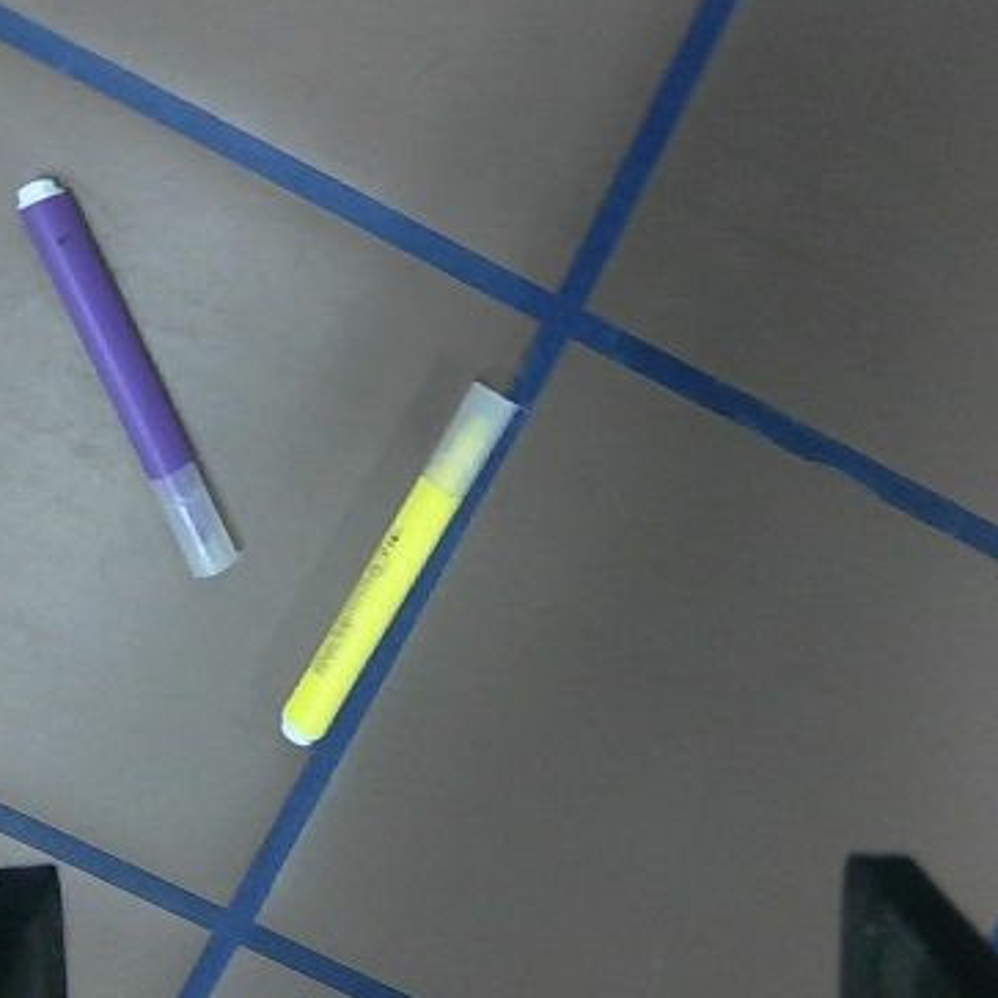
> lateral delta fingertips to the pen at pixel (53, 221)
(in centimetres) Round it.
10 centimetres to the left
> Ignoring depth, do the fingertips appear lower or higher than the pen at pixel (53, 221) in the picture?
Lower
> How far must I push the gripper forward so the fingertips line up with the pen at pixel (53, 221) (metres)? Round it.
About 0.23 metres
